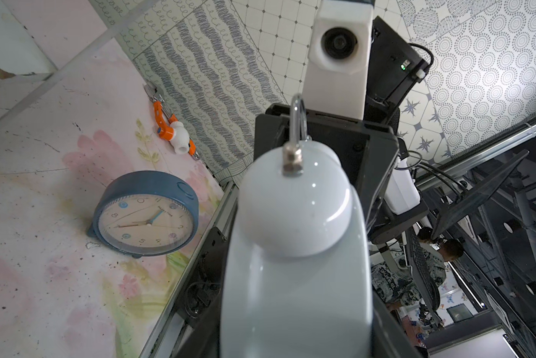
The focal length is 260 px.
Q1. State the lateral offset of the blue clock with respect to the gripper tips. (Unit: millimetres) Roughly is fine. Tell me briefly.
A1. 197mm to the left or so.

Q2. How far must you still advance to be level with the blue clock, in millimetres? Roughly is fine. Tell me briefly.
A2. Close to 212mm.

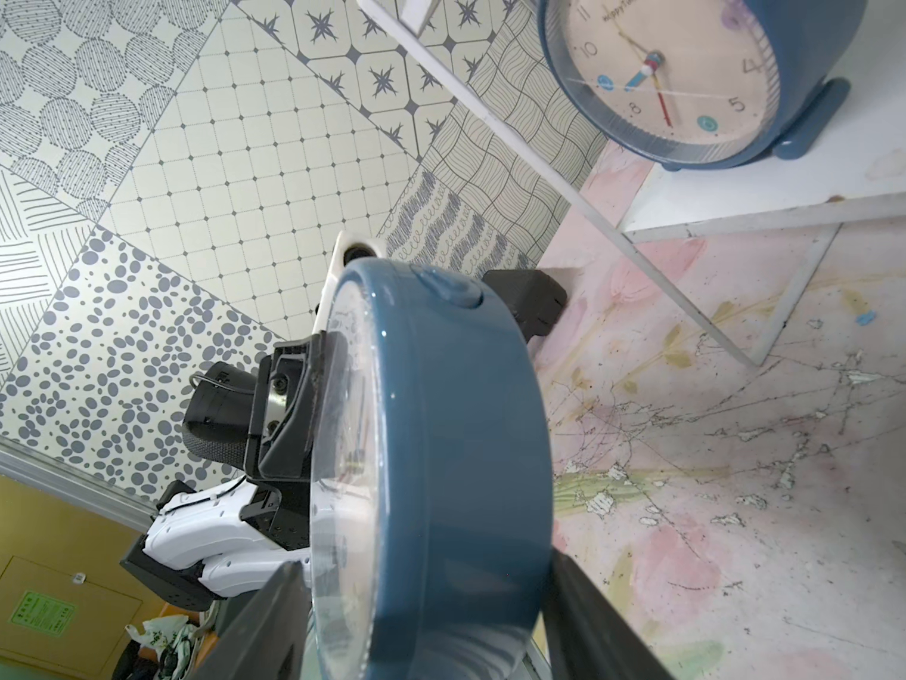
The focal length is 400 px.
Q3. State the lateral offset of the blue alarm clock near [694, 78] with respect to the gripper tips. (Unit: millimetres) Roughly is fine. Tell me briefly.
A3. 119mm to the right or so.

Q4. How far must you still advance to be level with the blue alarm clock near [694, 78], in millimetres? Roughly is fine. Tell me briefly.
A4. Close to 146mm.

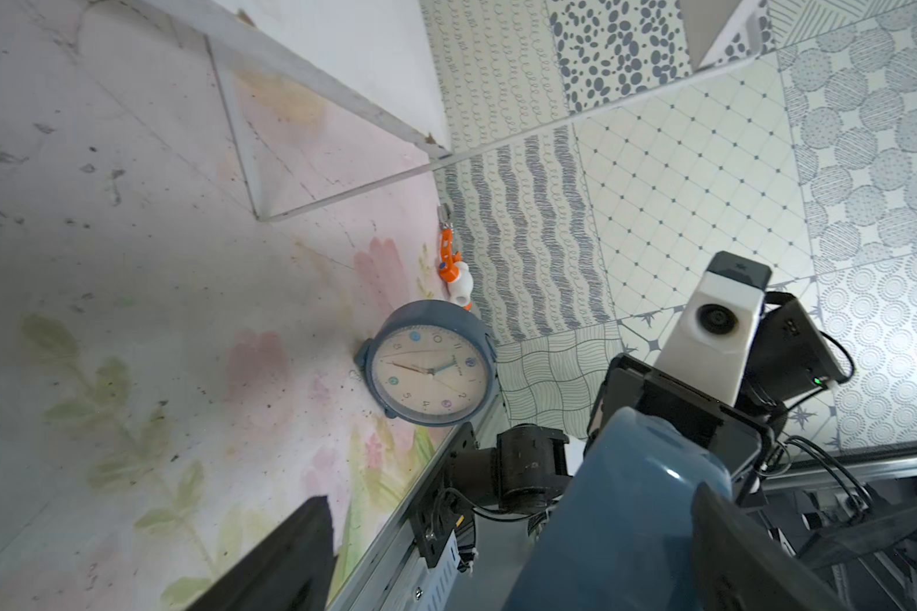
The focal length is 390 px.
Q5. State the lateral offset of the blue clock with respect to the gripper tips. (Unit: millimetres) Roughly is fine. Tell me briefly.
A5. 85mm to the left or so.

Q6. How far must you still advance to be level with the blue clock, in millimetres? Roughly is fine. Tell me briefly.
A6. Close to 250mm.

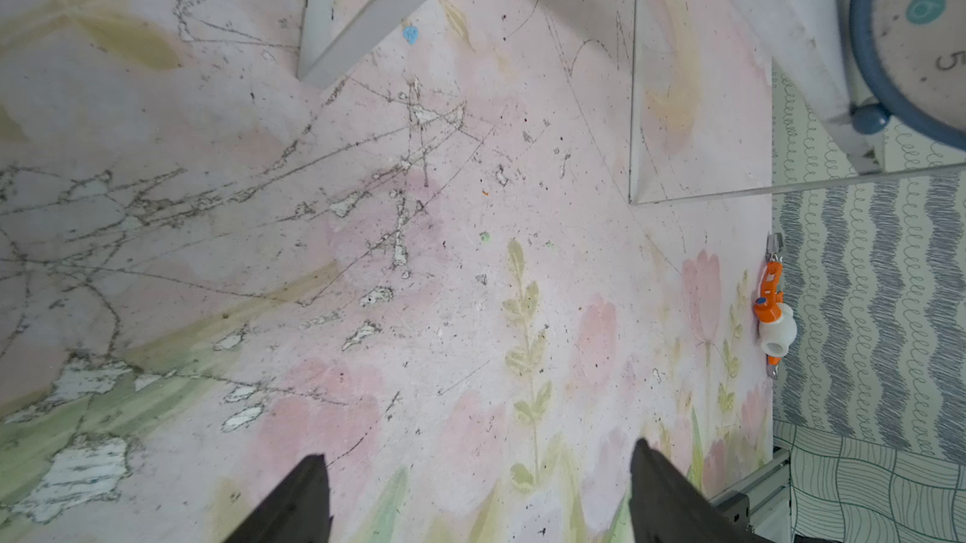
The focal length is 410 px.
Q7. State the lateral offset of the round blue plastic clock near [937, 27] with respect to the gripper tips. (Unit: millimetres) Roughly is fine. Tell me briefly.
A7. 168mm to the right or so.

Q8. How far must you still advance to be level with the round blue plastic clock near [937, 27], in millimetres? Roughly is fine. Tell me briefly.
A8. Close to 105mm.

